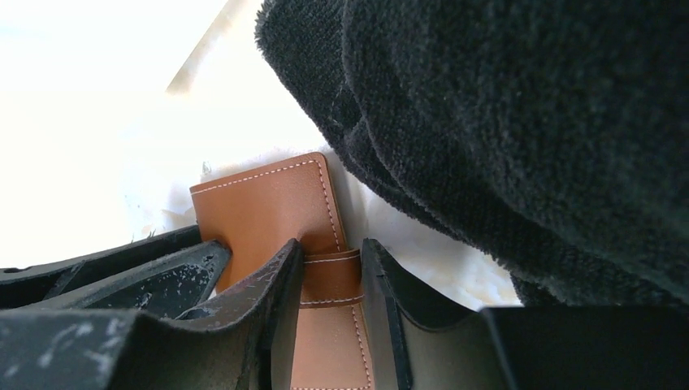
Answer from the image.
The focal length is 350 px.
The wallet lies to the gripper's left.
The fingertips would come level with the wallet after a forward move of 15 mm.
